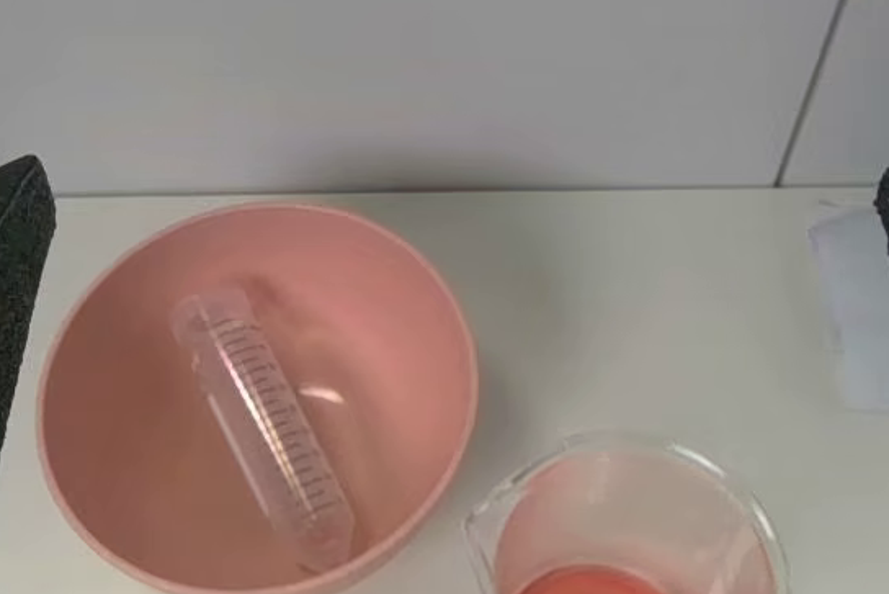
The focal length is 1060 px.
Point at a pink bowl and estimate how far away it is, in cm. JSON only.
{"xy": [360, 316], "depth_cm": 41.4}
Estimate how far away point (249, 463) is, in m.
0.378
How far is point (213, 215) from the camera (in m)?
0.400
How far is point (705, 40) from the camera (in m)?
0.415
